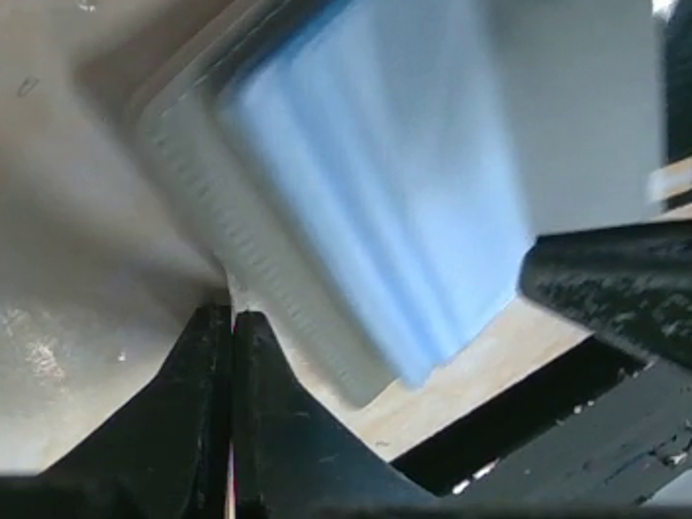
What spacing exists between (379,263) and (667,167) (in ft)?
0.18

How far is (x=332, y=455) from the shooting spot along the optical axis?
8.5cm

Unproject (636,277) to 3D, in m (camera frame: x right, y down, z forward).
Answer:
(0.036, 0.002, 0.113)

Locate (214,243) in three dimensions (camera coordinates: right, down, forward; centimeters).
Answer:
(-2.1, -0.3, 13.5)

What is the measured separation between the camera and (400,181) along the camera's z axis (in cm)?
14.1

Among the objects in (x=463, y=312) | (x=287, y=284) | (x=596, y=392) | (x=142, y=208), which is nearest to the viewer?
(x=142, y=208)

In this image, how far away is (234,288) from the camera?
145mm

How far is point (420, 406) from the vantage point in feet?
0.72

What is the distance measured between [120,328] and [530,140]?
0.07 meters

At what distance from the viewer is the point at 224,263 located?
5.50 inches

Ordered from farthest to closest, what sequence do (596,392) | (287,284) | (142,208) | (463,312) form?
1. (596,392)
2. (463,312)
3. (287,284)
4. (142,208)

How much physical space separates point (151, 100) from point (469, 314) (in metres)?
0.09

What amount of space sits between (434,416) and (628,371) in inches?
3.58

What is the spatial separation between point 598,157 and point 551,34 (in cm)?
3.0

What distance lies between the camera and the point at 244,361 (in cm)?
11.5

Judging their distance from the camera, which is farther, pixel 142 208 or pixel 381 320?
pixel 381 320

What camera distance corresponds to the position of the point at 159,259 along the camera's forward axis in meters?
0.13

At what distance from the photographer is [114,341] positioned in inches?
5.43

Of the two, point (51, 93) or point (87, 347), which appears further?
point (87, 347)

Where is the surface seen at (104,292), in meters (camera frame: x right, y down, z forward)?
(-0.038, 0.005, 0.130)

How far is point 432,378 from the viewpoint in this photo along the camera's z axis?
0.700 feet

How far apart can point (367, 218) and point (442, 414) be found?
0.10m

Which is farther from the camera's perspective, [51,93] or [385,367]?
[385,367]
